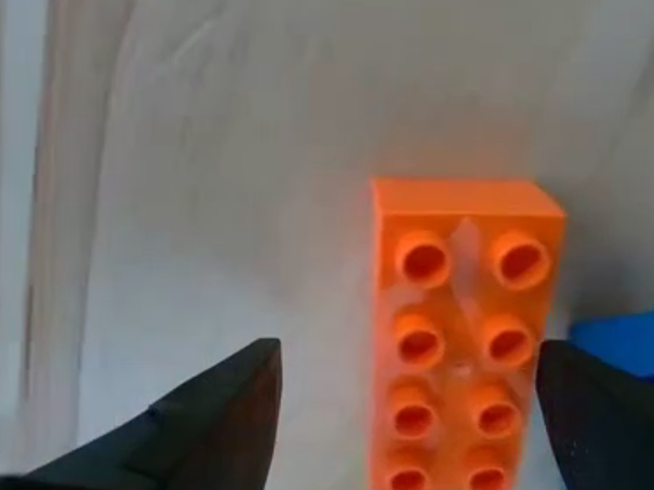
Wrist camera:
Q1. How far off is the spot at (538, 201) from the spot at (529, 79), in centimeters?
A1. About 2.6 cm.

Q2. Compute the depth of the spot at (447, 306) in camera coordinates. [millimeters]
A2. About 96 mm.

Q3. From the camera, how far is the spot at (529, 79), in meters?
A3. About 0.109 m.

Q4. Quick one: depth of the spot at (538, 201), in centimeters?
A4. About 9.9 cm.

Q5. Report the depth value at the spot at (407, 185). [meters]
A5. About 0.109 m.

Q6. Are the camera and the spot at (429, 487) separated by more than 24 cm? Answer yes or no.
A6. No.

